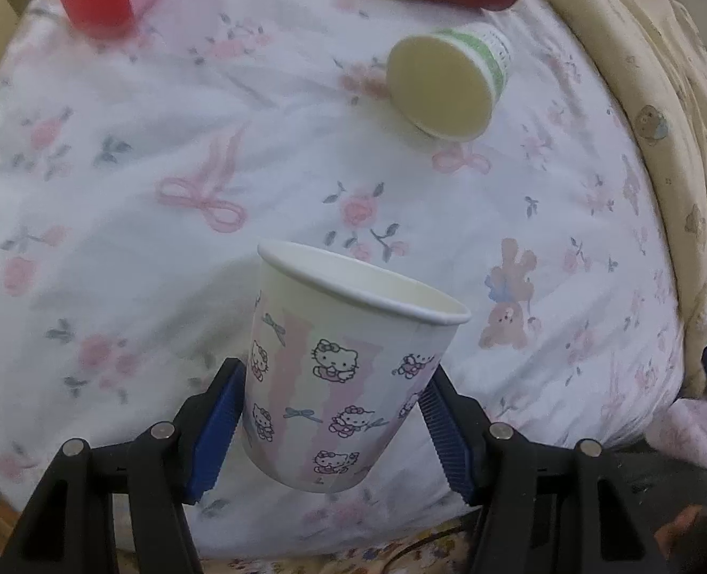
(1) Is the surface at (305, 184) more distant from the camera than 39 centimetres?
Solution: No.
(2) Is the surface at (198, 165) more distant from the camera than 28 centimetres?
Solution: No.
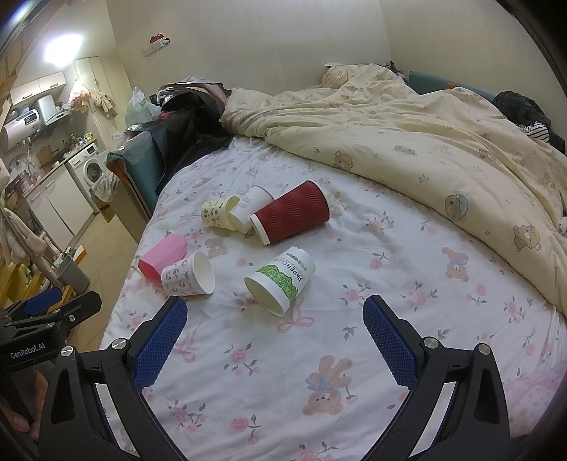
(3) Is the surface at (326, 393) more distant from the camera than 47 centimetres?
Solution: No.
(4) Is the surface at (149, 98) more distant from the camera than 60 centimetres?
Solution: Yes.
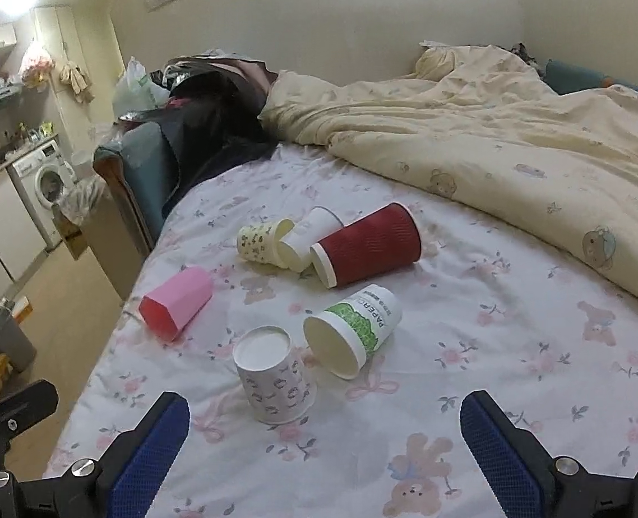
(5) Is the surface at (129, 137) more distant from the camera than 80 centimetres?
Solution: No.
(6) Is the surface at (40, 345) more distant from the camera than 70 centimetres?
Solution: Yes.
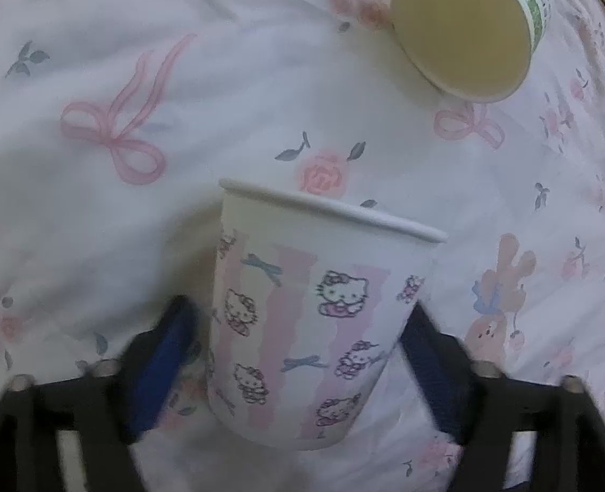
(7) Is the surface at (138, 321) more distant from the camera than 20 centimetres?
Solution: No.
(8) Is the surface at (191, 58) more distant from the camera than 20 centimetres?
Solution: No.
